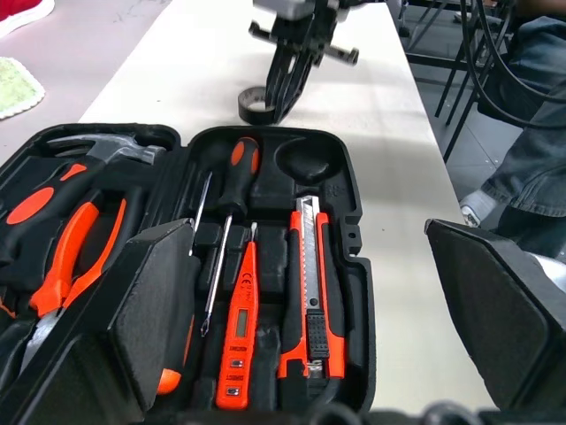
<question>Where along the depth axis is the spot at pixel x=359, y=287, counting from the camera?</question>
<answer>~224 mm</answer>
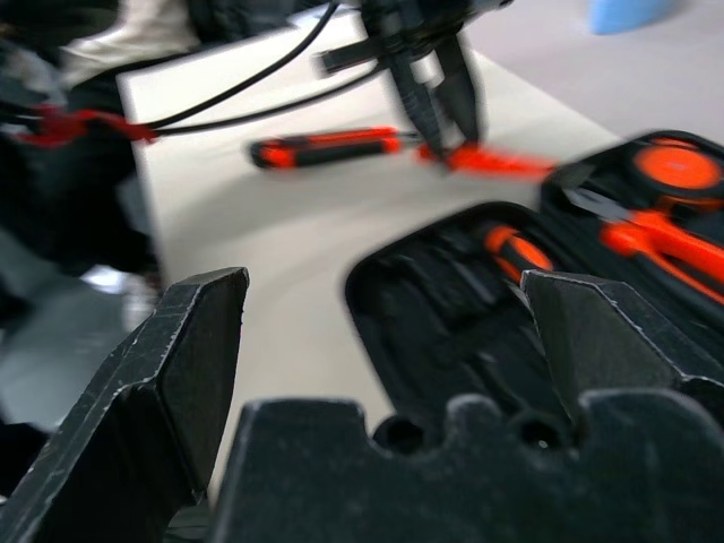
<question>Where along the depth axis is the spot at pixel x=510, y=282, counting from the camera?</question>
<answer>~264 mm</answer>
